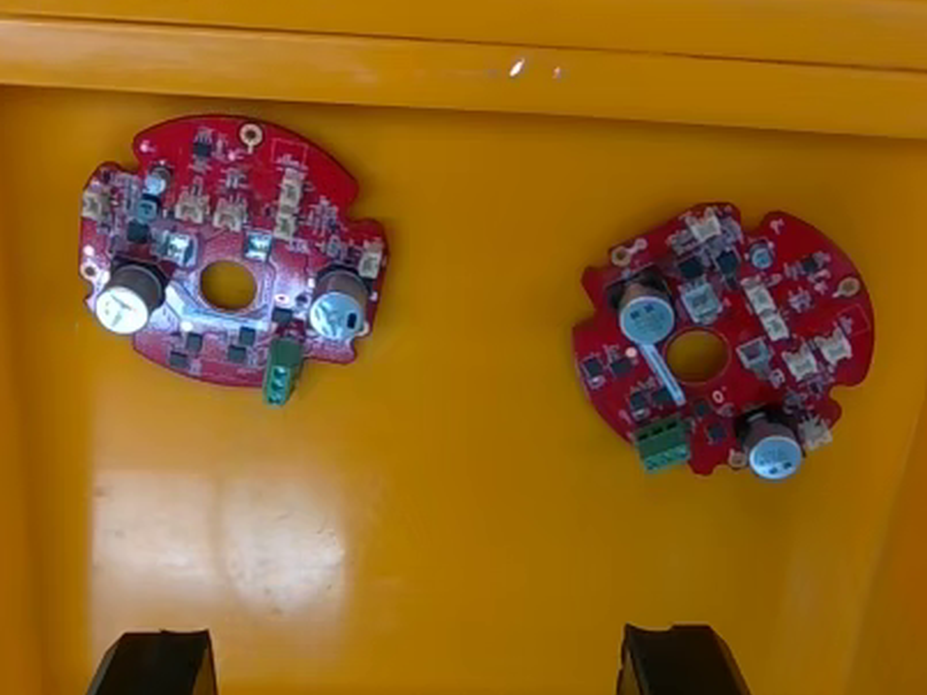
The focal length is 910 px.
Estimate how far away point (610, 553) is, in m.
0.318
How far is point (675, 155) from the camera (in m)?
0.274
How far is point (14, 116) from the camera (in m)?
0.267
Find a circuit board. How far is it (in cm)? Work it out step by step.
Pixel: (785, 316)
Edge pixels: (579, 365), (871, 303)
Size in the image = sqrt((871 - 579)^2 + (365 - 303)^2) = 299 px
True size: about 9.1 cm
Distance = focal length * true size / size in the image = 910 * 9.1 / 299 = 27.7 cm
